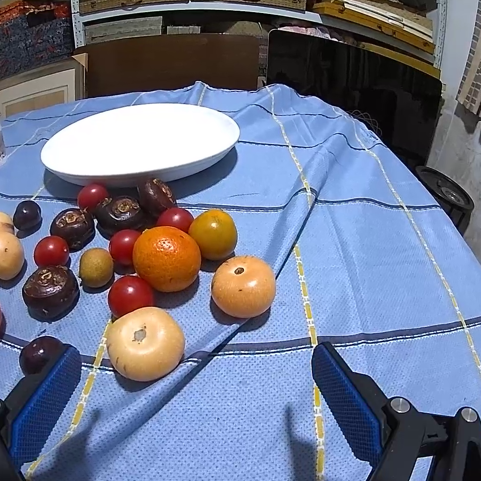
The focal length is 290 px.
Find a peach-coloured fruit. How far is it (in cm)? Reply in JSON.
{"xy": [243, 286], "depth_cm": 17.0}
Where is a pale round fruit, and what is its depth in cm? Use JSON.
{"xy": [146, 343], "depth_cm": 14.2}
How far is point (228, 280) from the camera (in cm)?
17.6
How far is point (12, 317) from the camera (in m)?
0.18
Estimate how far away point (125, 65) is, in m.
1.09
